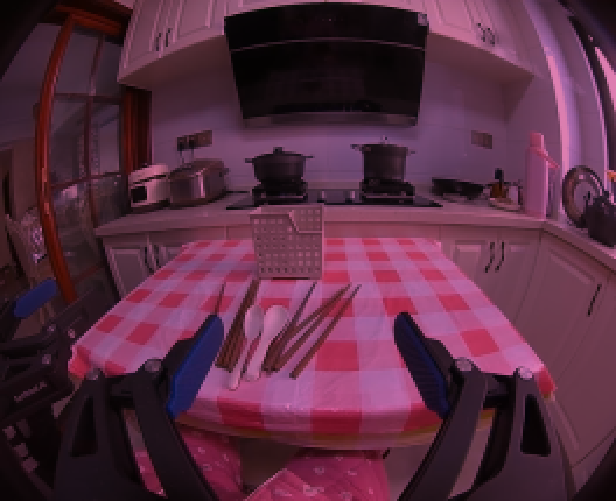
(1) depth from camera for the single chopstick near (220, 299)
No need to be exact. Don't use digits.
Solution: forty-four centimetres
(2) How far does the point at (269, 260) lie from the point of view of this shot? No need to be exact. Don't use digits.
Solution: fifty centimetres
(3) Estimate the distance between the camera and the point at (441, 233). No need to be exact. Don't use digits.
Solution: seventy-four centimetres
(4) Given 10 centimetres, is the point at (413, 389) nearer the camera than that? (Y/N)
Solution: N
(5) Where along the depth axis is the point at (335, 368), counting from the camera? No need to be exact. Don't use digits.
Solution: twenty-eight centimetres
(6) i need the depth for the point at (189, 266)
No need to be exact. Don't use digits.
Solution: sixty centimetres
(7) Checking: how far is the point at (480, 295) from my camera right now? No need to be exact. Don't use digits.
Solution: thirty-nine centimetres
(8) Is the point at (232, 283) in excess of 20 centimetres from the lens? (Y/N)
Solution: Y
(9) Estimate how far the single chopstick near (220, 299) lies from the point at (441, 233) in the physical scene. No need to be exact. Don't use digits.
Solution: seventy-two centimetres
